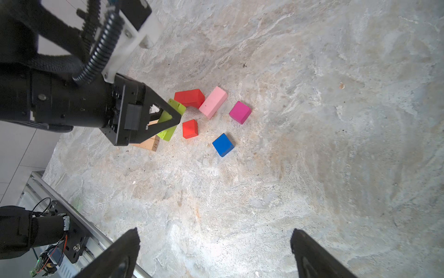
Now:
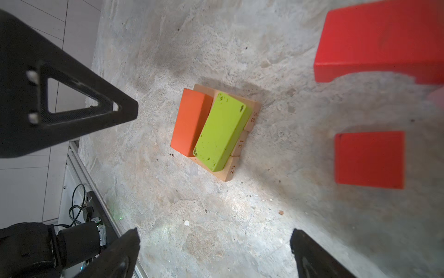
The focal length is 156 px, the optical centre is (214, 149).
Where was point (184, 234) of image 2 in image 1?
[132, 189]
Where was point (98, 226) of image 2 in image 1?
[64, 217]
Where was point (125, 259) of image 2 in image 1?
on the gripper
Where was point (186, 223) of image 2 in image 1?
[134, 182]
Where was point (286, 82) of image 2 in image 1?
hidden
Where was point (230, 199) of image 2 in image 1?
[155, 160]
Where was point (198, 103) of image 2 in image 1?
hidden
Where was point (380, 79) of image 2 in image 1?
[194, 109]
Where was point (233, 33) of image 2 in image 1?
hidden
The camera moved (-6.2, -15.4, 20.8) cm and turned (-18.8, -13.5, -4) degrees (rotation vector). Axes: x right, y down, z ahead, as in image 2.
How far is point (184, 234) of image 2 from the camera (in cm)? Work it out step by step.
In image 1: (132, 189)
Lens distortion: small, but non-square pixels can throw off triangulation
Depth by eye: about 20.0 cm
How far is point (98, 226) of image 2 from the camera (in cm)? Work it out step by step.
In image 1: (64, 217)
Lens distortion: small, but non-square pixels can throw off triangulation
Depth by eye: about 30.7 cm
